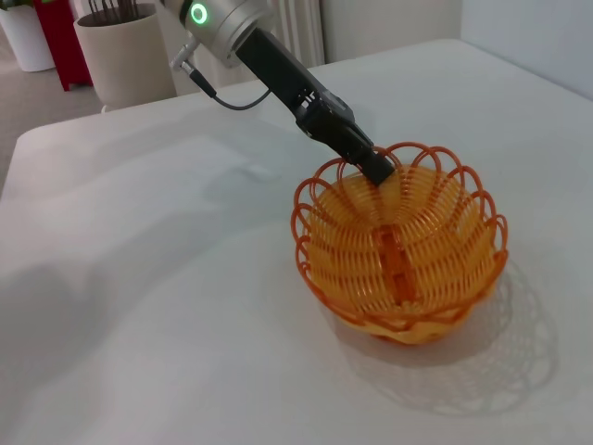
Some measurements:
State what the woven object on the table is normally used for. It is a basket, normally used for holding or serving things such as fruit or bread.
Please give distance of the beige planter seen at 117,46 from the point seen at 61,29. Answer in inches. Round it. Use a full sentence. In the real scene, the beige planter seen at 117,46 and the point seen at 61,29 are separated by 28 in, point to point.
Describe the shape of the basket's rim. The rim is roughly round, with a scalloped edge made of overlapping loops.
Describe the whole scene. A dark robotic arm with a glowing green ring reaches down to an orange woven basket on a white table. Behind the table are a beige plant pot, part of a white pot and something red. The background is mostly pale.
